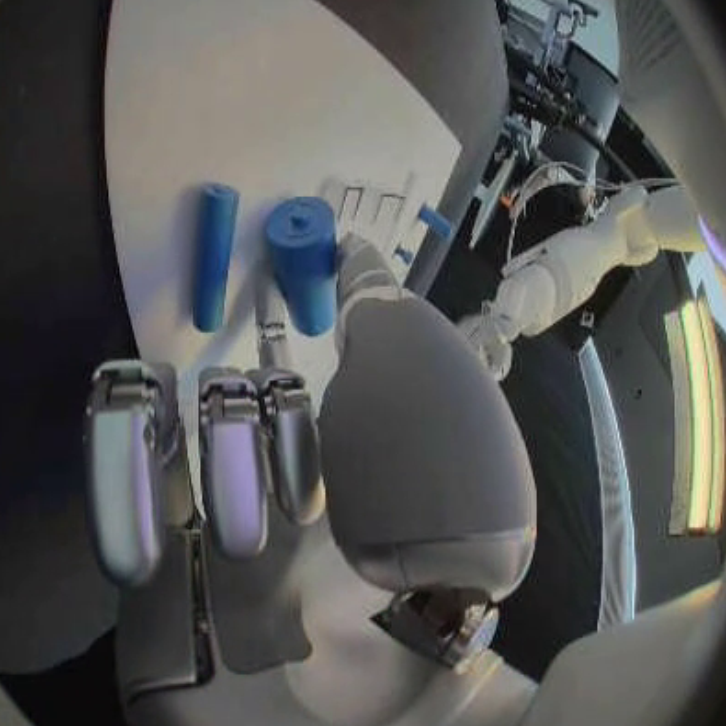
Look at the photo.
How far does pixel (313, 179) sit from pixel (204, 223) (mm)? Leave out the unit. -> 68
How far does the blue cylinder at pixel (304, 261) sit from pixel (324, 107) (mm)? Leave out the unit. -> 64
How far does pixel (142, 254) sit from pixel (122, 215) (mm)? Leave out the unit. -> 15
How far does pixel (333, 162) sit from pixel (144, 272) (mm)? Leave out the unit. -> 107
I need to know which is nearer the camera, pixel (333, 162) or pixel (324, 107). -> pixel (324, 107)
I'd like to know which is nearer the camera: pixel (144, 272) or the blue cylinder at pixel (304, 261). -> pixel (144, 272)
